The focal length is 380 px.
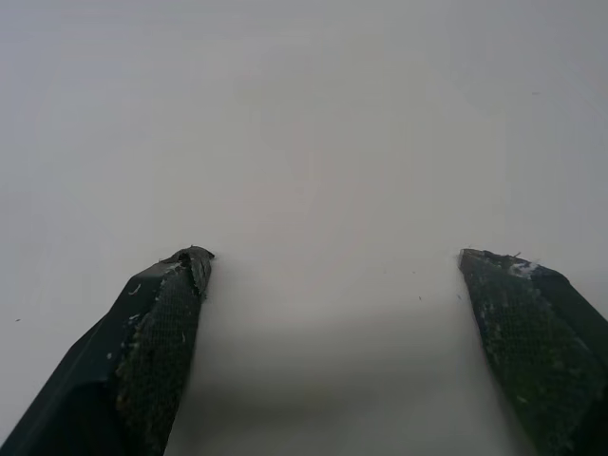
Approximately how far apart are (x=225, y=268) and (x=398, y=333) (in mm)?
50

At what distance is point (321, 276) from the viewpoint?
0.335 feet

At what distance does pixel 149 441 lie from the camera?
2.58 inches

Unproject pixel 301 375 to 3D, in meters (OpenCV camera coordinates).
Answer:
(0.000, 0.035, 0.090)

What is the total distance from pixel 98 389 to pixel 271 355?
44 millimetres

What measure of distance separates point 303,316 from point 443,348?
3.6 cm

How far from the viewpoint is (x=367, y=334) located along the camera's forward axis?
0.094 metres

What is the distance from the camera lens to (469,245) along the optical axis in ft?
0.339

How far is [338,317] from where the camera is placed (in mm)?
97

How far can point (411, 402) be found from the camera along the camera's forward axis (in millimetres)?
86

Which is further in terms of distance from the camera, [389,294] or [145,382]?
[389,294]

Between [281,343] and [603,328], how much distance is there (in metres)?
0.066

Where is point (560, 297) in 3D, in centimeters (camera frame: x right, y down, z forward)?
(4.7, 1.3, 6.7)

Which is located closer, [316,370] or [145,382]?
[145,382]

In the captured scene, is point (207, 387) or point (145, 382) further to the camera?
point (207, 387)

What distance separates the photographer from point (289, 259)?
0.345ft

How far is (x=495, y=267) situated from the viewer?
82mm

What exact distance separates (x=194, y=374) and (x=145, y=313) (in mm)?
32

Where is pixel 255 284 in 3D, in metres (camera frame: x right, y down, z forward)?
(-0.013, 0.015, 0.102)

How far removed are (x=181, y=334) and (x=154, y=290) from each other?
1.5cm

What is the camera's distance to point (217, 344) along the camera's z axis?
95 millimetres
